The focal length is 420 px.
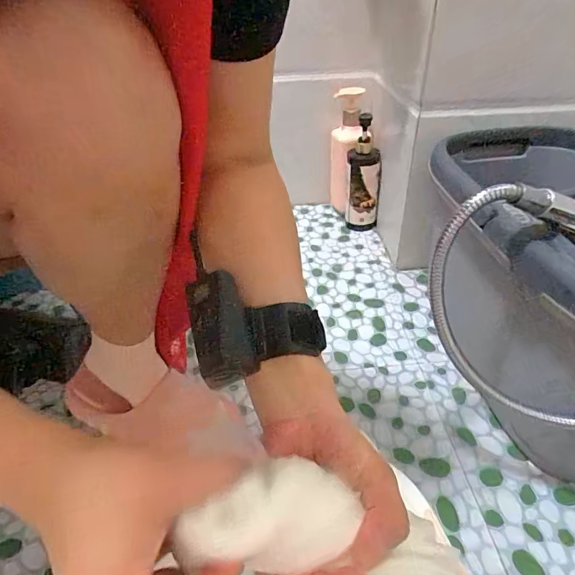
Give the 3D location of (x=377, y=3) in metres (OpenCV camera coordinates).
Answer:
(0.168, -0.531, 0.789)

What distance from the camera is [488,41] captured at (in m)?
0.69

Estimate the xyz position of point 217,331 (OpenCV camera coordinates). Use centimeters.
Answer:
(-4.3, 2.7, 25.5)

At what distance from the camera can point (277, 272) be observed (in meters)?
0.30

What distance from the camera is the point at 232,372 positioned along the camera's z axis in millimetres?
249

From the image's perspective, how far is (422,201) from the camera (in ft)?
2.32

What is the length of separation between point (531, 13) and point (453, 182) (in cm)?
33.8

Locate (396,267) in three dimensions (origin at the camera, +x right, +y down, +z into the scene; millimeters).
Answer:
(206, -37, 798)

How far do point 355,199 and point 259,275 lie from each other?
24.86 inches

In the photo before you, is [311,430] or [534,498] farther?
[534,498]

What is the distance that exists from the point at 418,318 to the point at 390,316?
46mm

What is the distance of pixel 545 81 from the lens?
0.65m

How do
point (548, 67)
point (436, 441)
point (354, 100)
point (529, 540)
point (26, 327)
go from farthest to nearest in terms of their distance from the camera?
point (354, 100), point (548, 67), point (436, 441), point (529, 540), point (26, 327)

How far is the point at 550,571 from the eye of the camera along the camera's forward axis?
0.41 meters

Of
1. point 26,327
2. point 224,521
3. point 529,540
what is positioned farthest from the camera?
point 529,540

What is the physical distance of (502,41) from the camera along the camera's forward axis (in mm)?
678

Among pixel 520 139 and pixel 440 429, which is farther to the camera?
pixel 520 139

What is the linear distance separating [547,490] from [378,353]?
0.851 ft

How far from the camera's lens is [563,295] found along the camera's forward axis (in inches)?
14.60

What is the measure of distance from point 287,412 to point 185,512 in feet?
0.30

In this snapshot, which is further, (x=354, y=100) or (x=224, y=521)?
(x=354, y=100)

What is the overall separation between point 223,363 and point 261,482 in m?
0.08

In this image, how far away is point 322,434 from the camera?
9.68 inches
